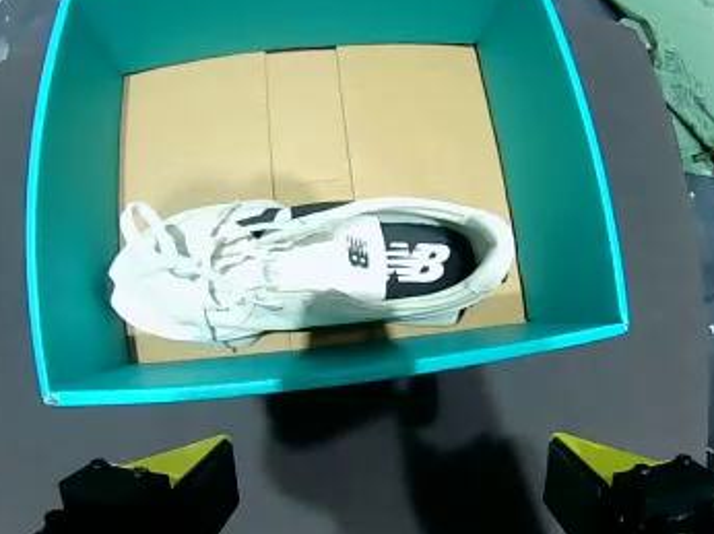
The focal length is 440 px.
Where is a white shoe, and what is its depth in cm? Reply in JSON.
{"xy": [310, 269], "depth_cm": 26.2}
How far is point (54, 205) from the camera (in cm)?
21.7
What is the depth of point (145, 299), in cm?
26.9
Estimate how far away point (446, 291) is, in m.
0.277
